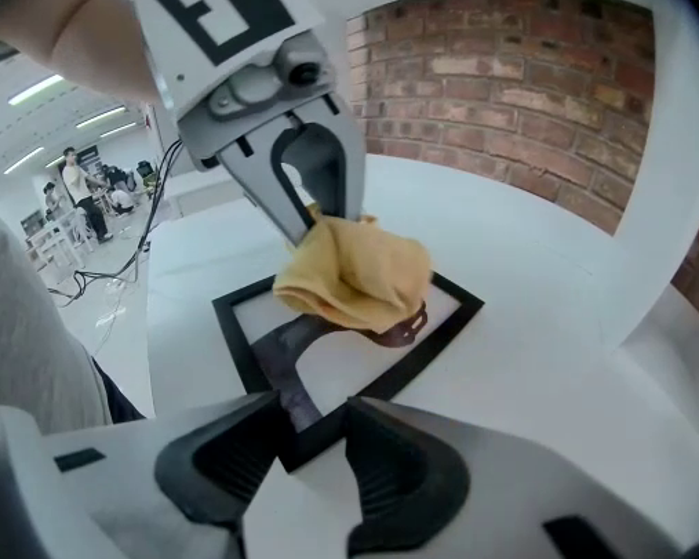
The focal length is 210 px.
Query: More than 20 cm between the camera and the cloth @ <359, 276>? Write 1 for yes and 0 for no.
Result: 0
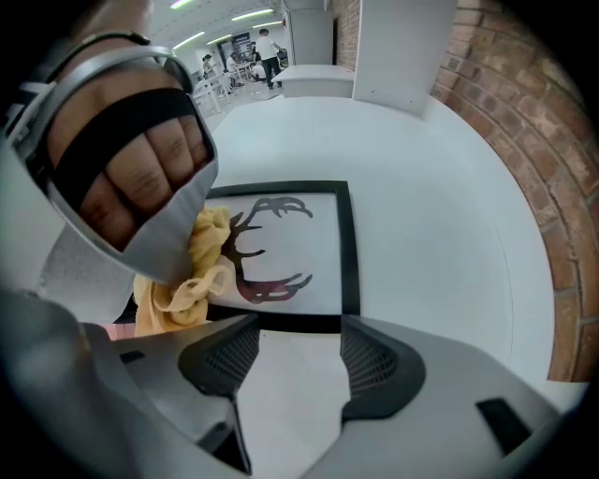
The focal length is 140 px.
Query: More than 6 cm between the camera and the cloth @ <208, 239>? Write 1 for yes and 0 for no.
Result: 1
